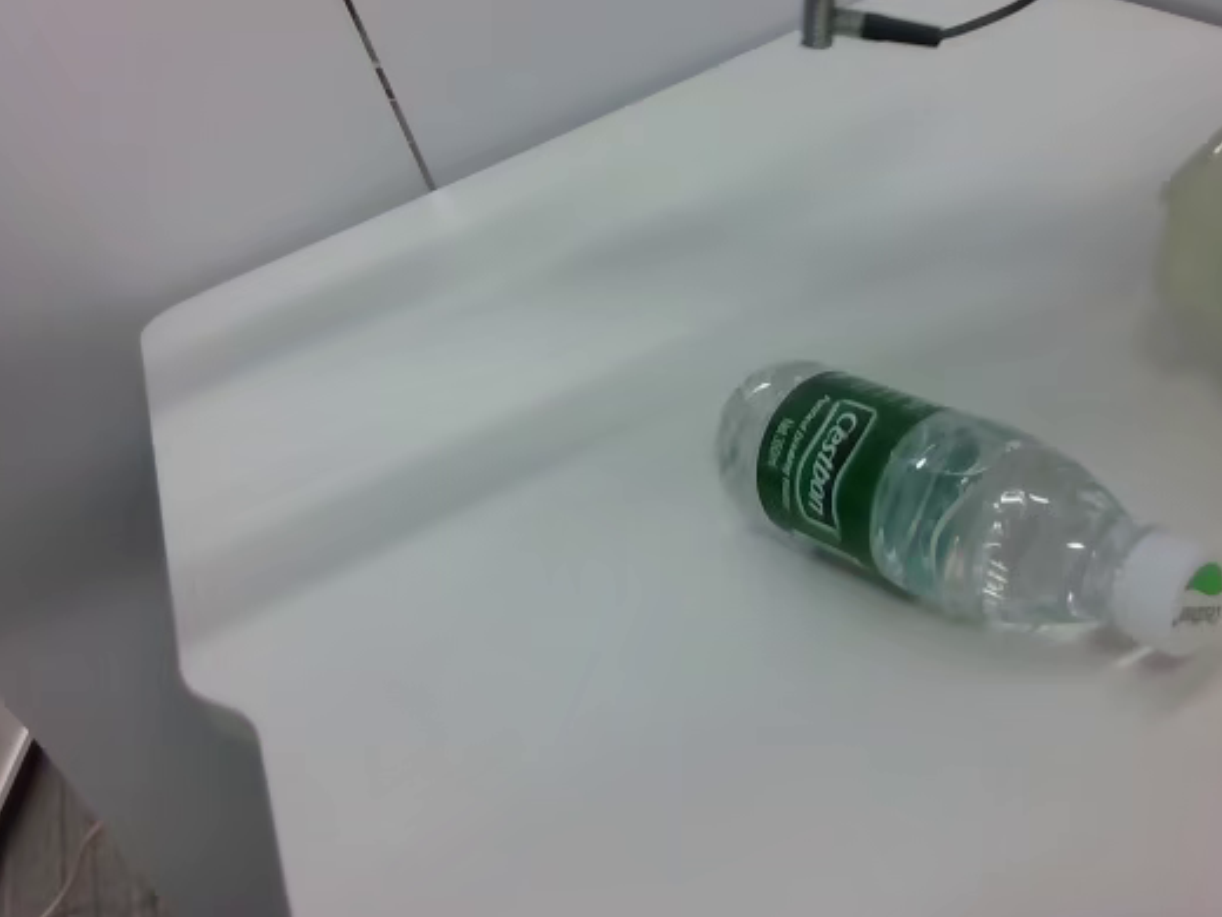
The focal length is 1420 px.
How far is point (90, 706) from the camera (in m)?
0.983
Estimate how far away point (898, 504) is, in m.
0.440
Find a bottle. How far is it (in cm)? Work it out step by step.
Pixel: (934, 499)
Endpoints: (931, 608), (1008, 428)
Size in pixels = √((1008 - 931)² + (608 - 428)²) = 196 px
Physical size ≈ 6.1 cm
Distance from the camera = focal length × physical size / size in pixels = 1420 × 6.1 / 196 = 44.2 cm
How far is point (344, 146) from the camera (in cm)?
89.0
